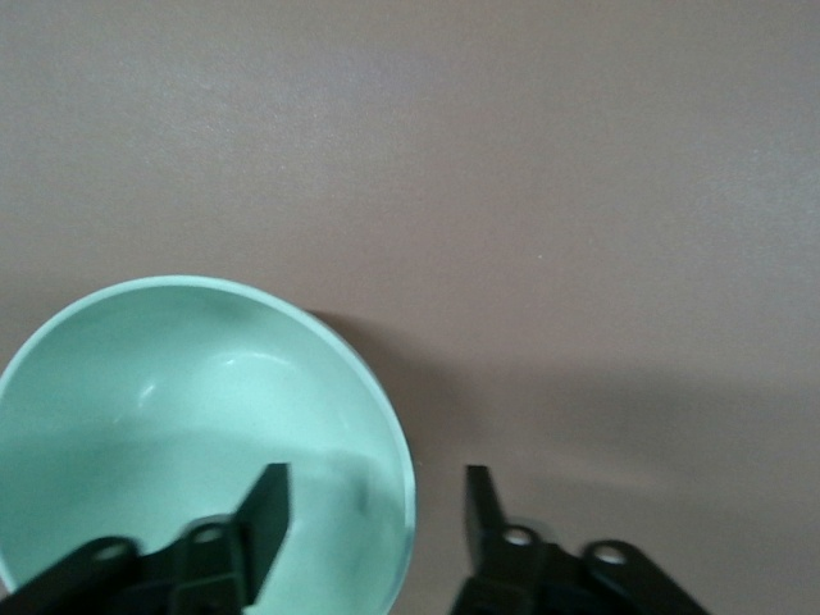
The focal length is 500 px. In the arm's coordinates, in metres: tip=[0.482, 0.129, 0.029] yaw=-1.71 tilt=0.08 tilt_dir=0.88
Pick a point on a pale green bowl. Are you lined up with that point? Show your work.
Pale green bowl: pixel (149, 402)
Where the gripper would land: (383, 478)
Offset right in the image: about -0.089 m
Offset up in the image: about 0.024 m
Image right, in the arm's axes = (cos(yaw), sin(yaw)) = (cos(-1.71), sin(-1.71)) = (-0.139, -0.990)
Image up, in the arm's axes = (-sin(yaw), cos(yaw)) = (0.990, -0.139)
Move = offset right * image right + offset up * image up = -0.089 * (-0.139, -0.990) + 0.024 * (0.990, -0.139) = (0.036, 0.085) m
New position = tip + move = (0.482, 0.129) + (0.036, 0.085) = (0.518, 0.214) m
Distance to move = sqrt(0.036^2 + 0.085^2) = 0.092 m
Lined up (within 0.02 m)? 0.092 >= 0.02, so no
